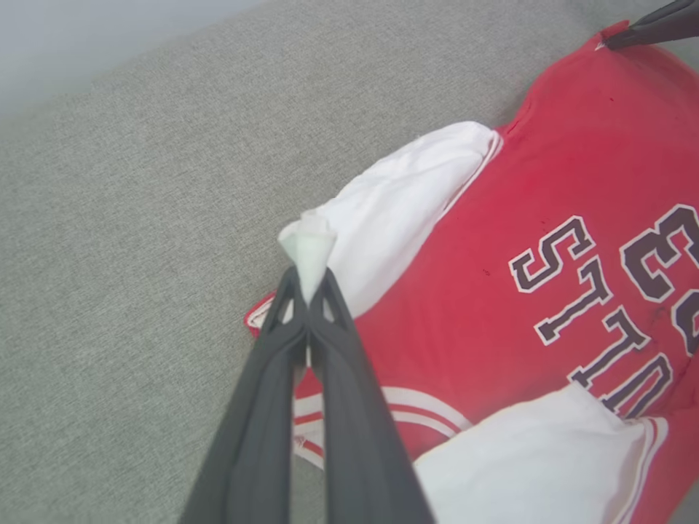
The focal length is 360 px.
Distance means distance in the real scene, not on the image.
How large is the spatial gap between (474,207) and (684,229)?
15.7cm

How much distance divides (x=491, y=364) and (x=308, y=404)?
4.16 inches

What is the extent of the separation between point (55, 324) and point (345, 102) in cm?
23.9

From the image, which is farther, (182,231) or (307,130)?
(307,130)

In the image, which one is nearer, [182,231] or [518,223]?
[182,231]

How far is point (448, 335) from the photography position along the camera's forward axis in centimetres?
21.1

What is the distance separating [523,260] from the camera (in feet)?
0.76

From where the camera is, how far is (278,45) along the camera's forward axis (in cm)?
28.6

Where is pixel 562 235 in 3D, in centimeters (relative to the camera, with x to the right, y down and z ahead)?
(13.9, -1.8, 24.2)

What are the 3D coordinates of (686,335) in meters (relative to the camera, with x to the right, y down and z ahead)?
(0.215, 0.047, 0.235)

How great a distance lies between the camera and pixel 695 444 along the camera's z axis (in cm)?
20.8

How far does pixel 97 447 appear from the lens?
0.17 meters

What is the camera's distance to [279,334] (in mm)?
79

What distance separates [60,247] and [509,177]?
0.973 feet

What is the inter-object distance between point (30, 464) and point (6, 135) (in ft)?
0.77

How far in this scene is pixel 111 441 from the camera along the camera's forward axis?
17.4 centimetres

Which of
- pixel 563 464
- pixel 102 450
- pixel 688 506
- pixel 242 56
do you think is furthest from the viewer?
pixel 242 56

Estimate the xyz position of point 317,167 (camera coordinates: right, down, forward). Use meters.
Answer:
(-0.022, -0.065, 0.241)

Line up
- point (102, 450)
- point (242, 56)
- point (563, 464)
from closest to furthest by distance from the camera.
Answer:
1. point (102, 450)
2. point (563, 464)
3. point (242, 56)

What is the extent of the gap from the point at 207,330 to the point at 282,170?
114 millimetres

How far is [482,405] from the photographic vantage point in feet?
0.67

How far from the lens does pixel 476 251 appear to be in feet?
0.76
